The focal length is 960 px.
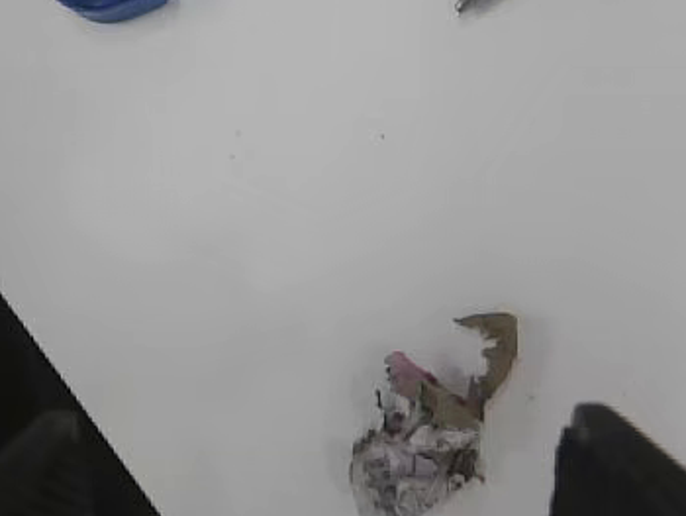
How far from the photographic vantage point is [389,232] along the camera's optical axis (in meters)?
0.321

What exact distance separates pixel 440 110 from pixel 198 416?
13.2cm

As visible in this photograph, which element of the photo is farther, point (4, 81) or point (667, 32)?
point (4, 81)

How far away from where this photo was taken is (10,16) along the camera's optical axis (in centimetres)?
34.5

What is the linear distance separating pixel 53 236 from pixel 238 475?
0.106m

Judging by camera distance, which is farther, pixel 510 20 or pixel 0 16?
pixel 0 16

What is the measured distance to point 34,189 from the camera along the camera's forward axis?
1.122 feet

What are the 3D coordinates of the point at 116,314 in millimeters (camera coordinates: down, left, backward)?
(20, 79, -335)

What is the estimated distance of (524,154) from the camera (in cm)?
31.4

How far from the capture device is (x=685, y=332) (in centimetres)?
30.5

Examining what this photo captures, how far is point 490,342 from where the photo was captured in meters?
0.314

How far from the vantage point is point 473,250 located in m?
0.316

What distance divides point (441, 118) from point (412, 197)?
0.091 feet

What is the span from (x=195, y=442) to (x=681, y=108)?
194 mm

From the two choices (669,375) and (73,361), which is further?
(73,361)

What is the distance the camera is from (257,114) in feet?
1.078

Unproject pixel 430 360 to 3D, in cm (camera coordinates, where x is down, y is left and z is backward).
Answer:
(3.3, -2.9, -31.7)

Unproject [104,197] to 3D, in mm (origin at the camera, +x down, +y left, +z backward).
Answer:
(-21, 84, -337)

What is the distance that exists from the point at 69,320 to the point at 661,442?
0.202 metres

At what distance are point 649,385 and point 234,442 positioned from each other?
137 millimetres

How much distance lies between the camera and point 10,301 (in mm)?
342
